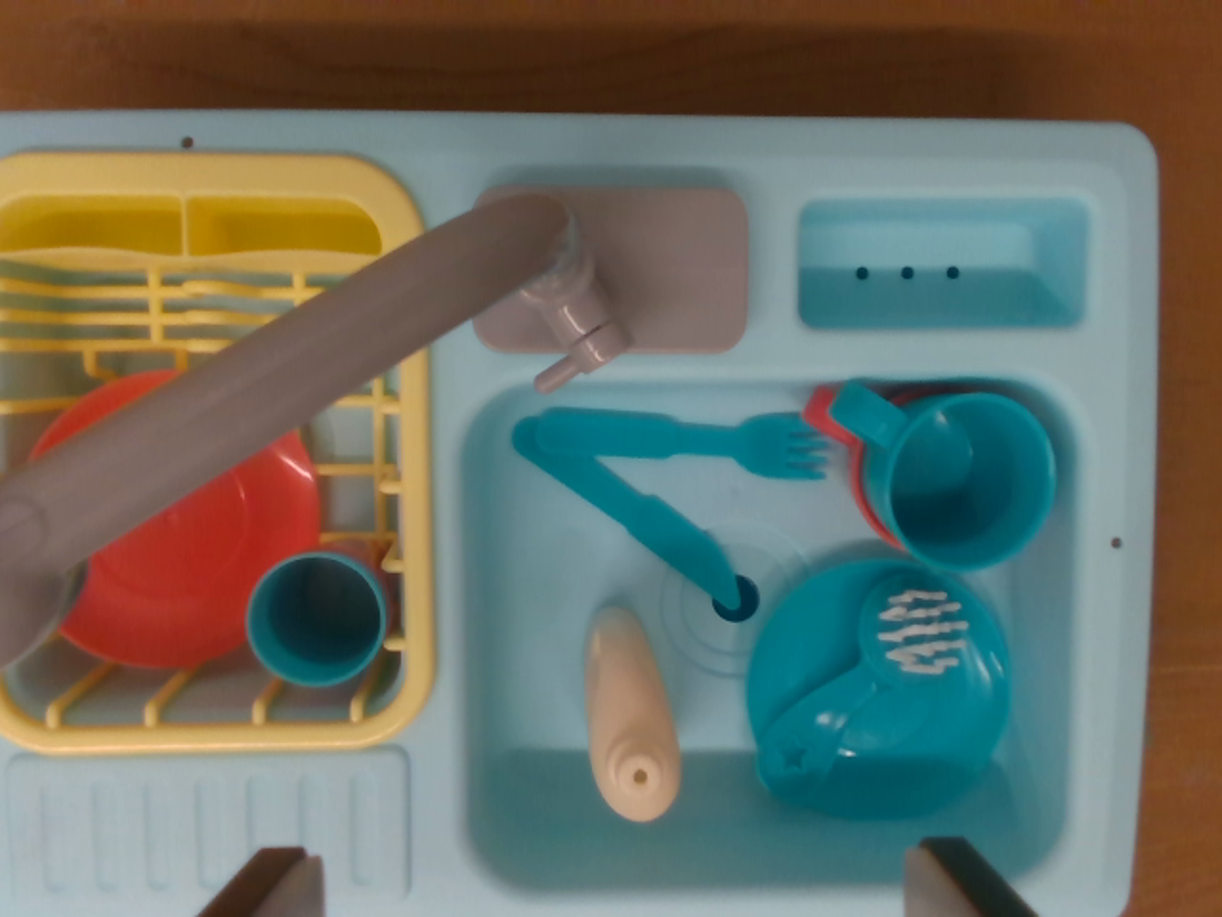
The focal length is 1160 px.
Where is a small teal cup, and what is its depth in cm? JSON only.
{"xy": [961, 467], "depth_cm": 41.7}
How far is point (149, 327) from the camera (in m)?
0.403
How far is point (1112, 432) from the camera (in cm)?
38.1
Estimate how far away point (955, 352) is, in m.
0.375
